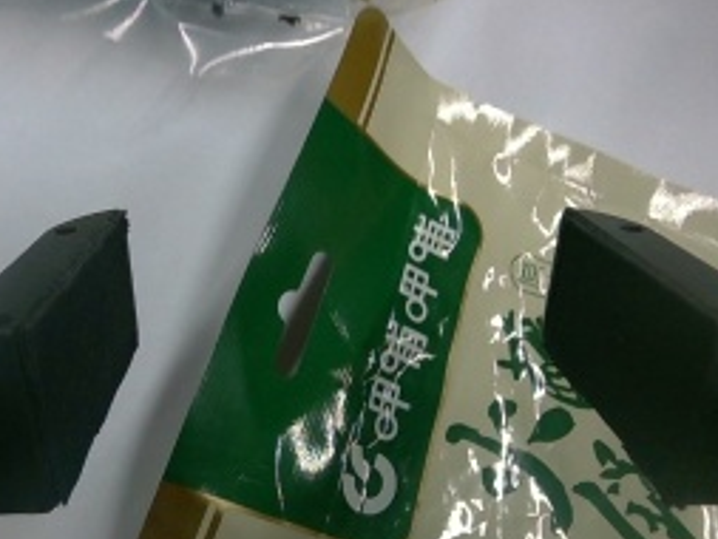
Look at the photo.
What's the physical length of the green header near (341, 364)? Give it in inches. Roughly is fine. Answer in a sentence. -> Tip to tip, the green header near (341, 364) measures about 3 inches.
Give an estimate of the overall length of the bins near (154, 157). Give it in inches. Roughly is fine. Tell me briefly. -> No bins in view, so I can't say.
